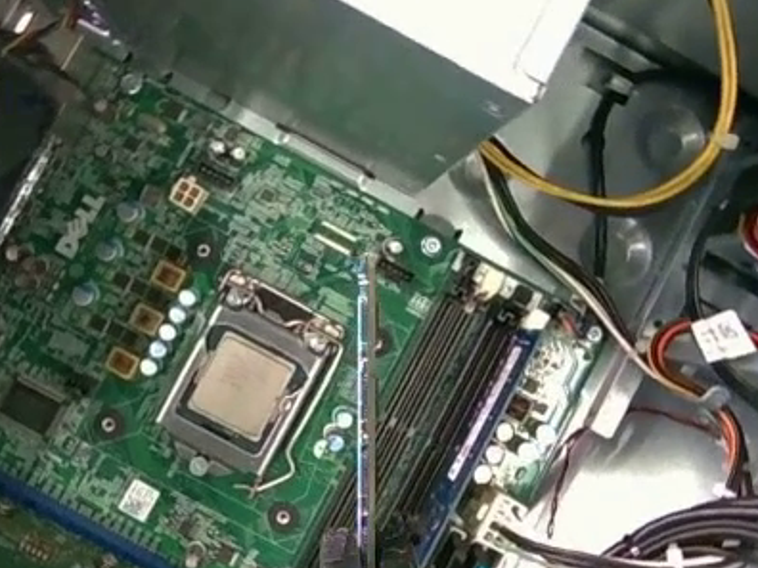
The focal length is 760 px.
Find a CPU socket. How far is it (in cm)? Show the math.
Pixel: (253, 379)
Edges: (212, 459), (292, 298)
Span in the image = sqrt((292 - 212)^2 + (459 - 298)^2) = 180 px
Physical span ≈ 6.7 cm
Distance = focal length * physical span / span in the image = 760 * 6.7 / 180 = 28.3 cm
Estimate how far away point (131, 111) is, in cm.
29.3
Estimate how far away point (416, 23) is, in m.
0.155
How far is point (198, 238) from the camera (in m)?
0.292
